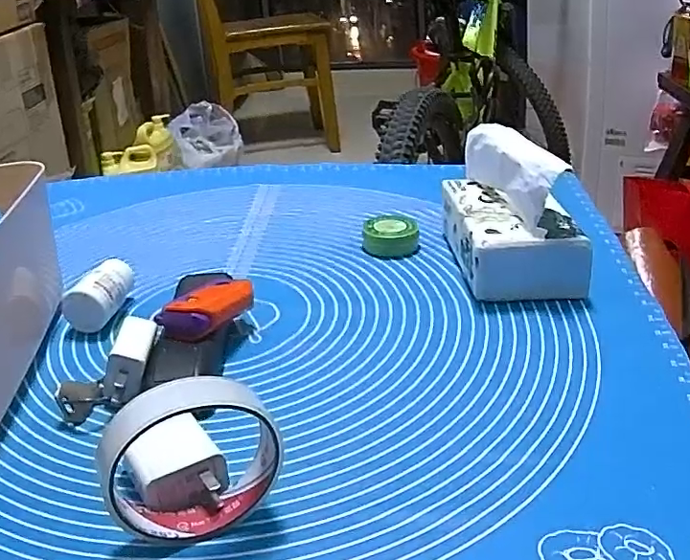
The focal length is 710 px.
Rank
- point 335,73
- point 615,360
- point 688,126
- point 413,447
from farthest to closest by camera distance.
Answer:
point 335,73 → point 688,126 → point 615,360 → point 413,447

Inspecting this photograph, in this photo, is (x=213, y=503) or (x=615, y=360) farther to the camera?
(x=615, y=360)

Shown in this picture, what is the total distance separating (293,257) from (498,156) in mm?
196

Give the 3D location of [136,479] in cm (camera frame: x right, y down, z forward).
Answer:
(-10.5, 9.9, 34.1)

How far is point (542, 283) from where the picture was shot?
0.533m

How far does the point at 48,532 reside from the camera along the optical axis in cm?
33.7

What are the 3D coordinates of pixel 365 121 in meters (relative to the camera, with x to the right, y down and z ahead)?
(0.086, -0.609, 2.694)

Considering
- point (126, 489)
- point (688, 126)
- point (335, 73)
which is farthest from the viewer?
point (335, 73)

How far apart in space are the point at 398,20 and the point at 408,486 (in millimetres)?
3306

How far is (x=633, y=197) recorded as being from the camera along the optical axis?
4.177 feet

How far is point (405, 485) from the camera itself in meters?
0.368

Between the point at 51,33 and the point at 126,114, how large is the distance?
0.499 meters

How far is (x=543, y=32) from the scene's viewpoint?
1.900m

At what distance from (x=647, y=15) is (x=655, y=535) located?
1.467 meters

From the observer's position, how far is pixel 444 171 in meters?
0.805

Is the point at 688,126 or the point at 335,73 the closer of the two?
the point at 688,126

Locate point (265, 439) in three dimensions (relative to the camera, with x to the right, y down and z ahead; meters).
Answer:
(-0.037, 0.076, 0.334)

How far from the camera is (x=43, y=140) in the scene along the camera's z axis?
54.64 inches

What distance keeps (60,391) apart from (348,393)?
18.1 centimetres

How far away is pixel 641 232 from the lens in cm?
88.0

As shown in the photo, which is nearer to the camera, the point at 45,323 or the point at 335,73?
the point at 45,323

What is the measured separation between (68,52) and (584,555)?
1502 millimetres

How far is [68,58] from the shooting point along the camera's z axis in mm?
1475
